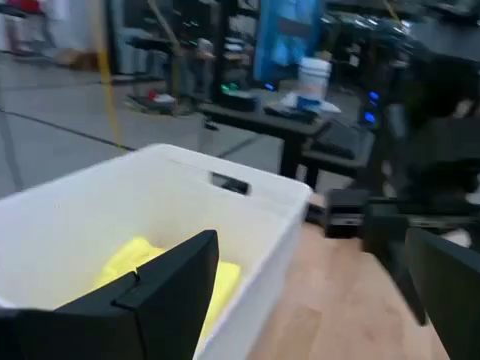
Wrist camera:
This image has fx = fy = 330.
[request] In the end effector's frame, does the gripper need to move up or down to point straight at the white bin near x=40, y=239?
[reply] down
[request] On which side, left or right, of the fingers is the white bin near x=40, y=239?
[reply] left
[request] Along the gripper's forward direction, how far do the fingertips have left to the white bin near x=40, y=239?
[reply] 0.260 meters
